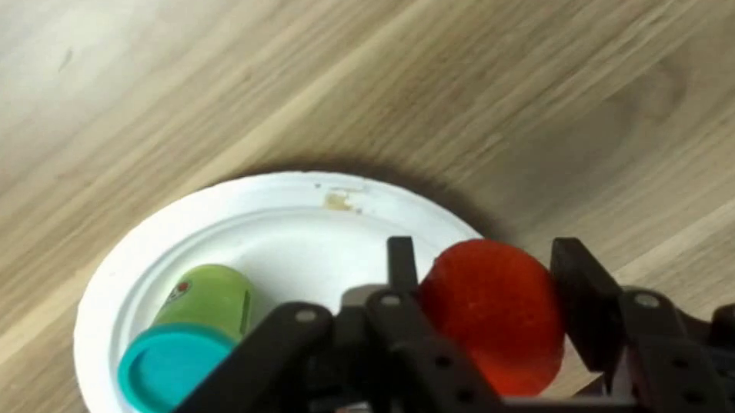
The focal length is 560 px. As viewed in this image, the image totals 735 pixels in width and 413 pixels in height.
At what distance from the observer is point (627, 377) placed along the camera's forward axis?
0.351ft

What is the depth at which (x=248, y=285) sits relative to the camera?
26.5 centimetres

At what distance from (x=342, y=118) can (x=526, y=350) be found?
129mm

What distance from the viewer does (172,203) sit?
0.766 feet

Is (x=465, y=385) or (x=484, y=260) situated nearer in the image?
(x=465, y=385)

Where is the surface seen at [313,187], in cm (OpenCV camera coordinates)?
(-2.2, -0.8, 22.9)

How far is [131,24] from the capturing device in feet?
0.719

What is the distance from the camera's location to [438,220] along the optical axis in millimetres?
236

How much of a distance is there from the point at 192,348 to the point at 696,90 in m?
0.225

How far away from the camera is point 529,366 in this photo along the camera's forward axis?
0.140m

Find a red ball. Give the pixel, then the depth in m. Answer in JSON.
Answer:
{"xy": [496, 316], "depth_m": 0.139}

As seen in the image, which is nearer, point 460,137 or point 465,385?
point 465,385

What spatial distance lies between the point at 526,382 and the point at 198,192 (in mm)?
149

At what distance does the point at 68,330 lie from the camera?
0.284 m

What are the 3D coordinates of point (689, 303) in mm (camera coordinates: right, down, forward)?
(158, 47, 273)

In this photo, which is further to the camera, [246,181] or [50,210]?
[50,210]

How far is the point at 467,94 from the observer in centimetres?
22.9

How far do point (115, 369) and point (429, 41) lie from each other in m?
0.207
